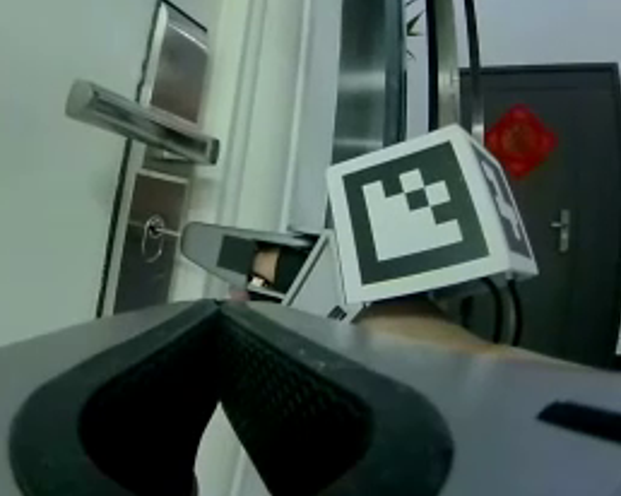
> If you measured straight from pixel (x=297, y=95) to pixel (x=294, y=138) with a ruler, what would you get?
Roughly 51 millimetres.
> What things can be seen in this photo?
Doors, metal handles, key, marker cube, gripper, red decoration
> what depth is pixel (x=107, y=229) at
Roughly 251 millimetres.
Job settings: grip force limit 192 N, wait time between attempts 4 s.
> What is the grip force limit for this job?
The grip force limit is 192 N.
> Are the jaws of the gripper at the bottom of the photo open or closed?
Closed at the tips
> Give the depth of the lever handle at (x=138, y=119) relative to the camera.
Roughly 180 millimetres.
> does pixel (x=297, y=95) exceed 200 millimetres in distance from the camera
True or false?
True.
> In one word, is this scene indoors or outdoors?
Indoors
